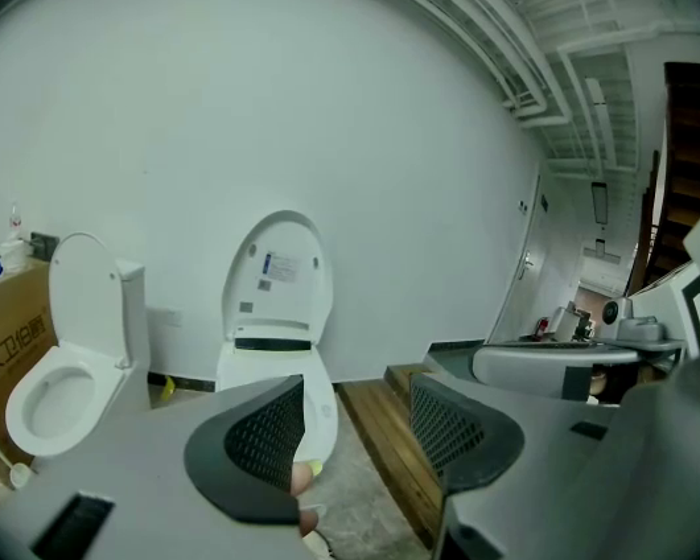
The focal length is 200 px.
Question: What is the depth value of point (x=358, y=276)? (in cm) Leave out the unit.
Answer: 104

Question: how far away is point (x=246, y=367) from the camera in this shot
(in cm) Leave out the unit.
Answer: 62

Question: I need the actual distance from point (x=373, y=258) to point (x=411, y=359), not the on-screen one. (in cm) Leave out the unit.
Answer: 87

Question: Is point (x=373, y=258) more distant from the camera than 200 centimeters? (Y/N)
Answer: N.

